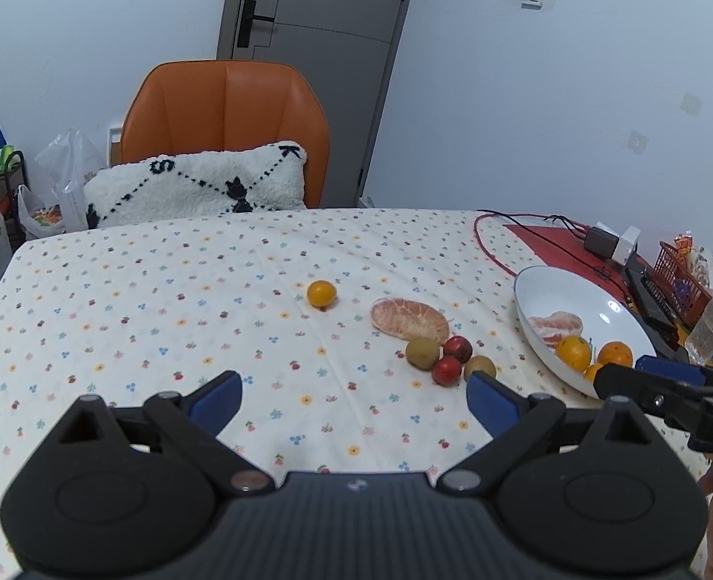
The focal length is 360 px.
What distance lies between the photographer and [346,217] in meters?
0.476

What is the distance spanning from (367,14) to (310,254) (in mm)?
1667

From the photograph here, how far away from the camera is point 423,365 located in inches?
11.16

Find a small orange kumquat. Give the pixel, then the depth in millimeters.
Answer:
(322, 293), 319 millimeters

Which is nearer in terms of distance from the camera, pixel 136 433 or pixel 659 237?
pixel 136 433

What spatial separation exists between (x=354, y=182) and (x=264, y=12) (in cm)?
109.1

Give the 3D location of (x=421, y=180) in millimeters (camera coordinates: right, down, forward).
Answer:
(292, -495, 1575)

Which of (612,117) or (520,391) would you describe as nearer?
(520,391)

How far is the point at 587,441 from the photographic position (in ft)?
0.208

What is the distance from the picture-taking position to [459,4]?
112.1cm

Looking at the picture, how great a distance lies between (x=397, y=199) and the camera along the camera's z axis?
69.41 inches

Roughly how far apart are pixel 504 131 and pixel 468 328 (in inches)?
40.63

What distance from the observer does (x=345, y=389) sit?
26.2 cm

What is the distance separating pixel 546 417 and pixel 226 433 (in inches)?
7.74

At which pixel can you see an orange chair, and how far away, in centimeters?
[224, 100], 71.2 centimeters

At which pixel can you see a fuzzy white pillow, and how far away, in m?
(195, 183), 0.630 m

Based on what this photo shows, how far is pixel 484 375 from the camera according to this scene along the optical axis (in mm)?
132

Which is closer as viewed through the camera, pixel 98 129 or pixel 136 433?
pixel 136 433

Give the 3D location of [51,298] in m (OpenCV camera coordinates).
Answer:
(-0.290, 0.008, 0.253)

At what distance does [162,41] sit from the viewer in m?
1.138
